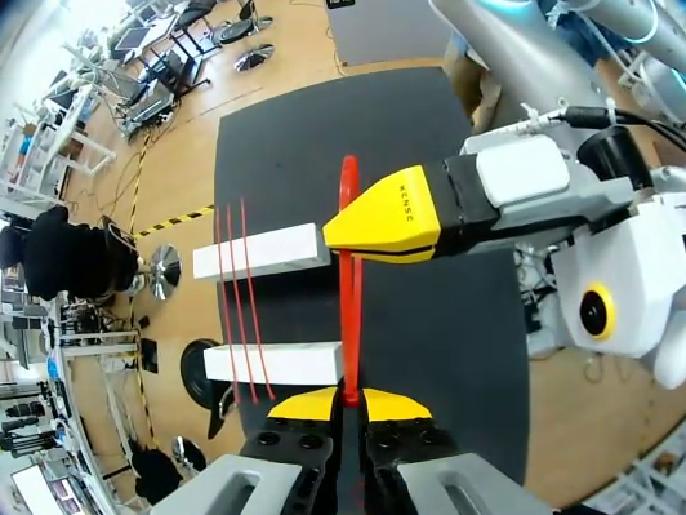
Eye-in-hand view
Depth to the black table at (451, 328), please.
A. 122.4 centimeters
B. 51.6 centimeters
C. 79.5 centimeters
B.
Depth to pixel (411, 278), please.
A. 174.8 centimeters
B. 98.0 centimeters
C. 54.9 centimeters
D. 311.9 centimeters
C.
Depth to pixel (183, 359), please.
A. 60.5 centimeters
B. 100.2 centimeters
B.
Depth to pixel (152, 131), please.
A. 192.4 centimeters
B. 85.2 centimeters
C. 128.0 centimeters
A.
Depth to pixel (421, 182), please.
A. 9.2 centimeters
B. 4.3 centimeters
A.
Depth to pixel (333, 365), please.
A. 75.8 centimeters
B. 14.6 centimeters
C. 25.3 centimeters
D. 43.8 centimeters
D.
